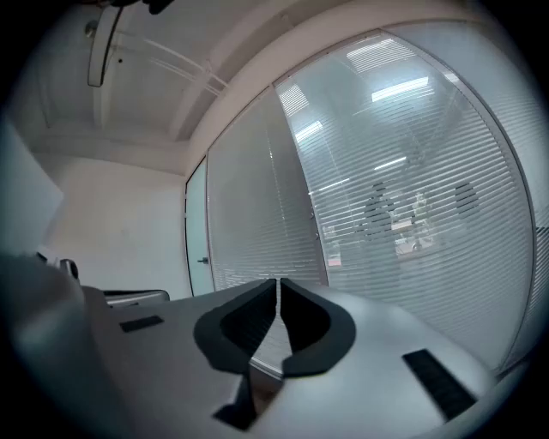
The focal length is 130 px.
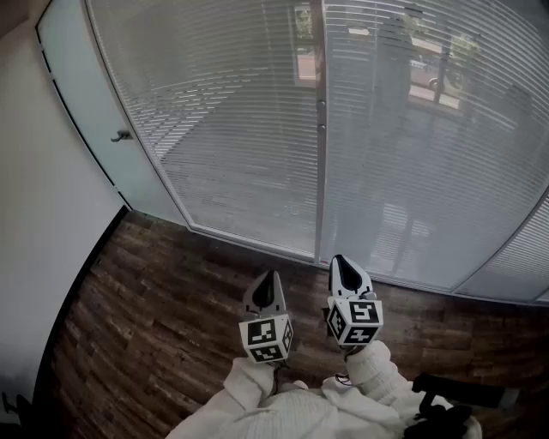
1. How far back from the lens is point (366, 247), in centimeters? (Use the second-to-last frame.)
Approx. 48.9 cm.
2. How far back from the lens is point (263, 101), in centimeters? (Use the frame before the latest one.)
Approx. 92.5 cm.
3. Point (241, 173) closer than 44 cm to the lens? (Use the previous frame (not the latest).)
No.
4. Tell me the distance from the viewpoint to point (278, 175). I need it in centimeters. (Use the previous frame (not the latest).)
Approx. 79.5 cm.
